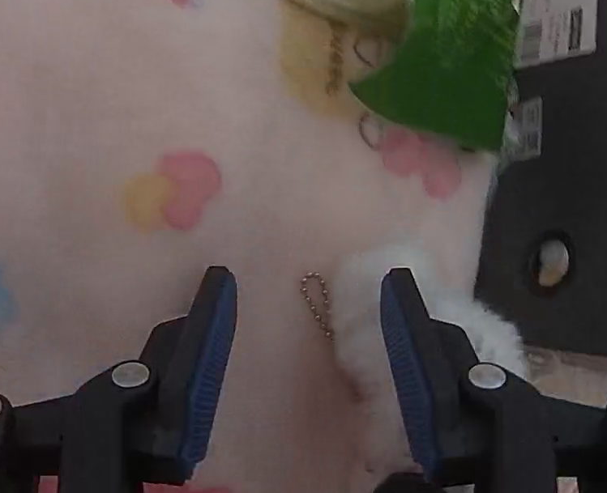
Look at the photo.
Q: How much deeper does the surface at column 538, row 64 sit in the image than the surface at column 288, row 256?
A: 0.061 m
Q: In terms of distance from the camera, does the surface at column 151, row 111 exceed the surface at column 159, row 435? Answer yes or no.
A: Yes
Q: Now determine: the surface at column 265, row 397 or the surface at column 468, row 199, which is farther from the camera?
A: The surface at column 468, row 199
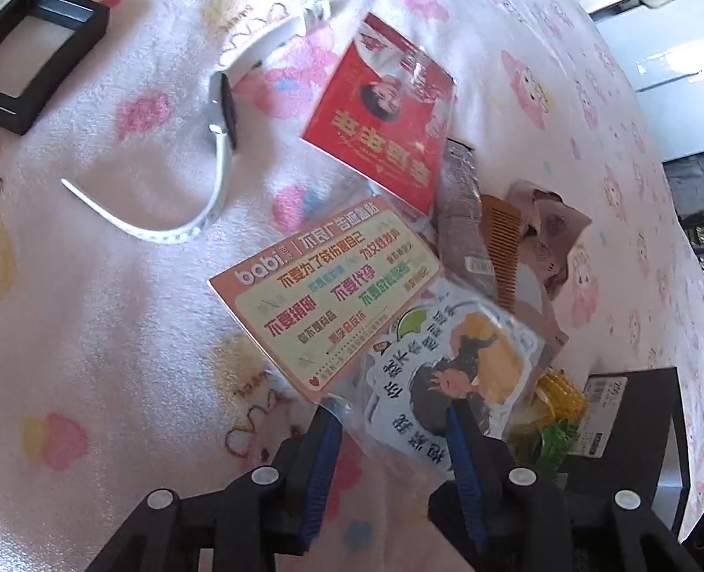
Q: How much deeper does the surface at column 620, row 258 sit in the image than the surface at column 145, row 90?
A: 0.262 m
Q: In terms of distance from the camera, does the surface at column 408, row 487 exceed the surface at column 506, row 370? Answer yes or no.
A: Yes
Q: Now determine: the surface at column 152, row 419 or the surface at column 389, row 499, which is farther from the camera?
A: The surface at column 389, row 499
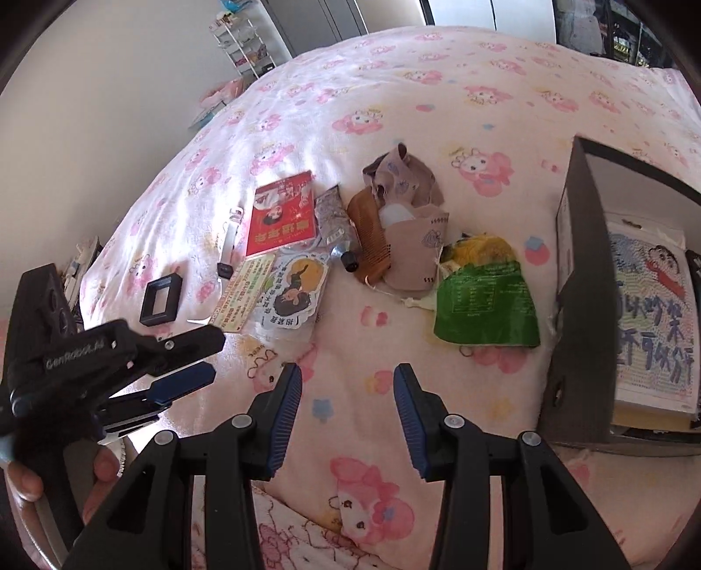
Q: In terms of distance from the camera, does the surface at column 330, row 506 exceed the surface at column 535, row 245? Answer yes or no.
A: No
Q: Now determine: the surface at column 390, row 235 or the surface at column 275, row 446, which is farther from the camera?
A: The surface at column 390, row 235
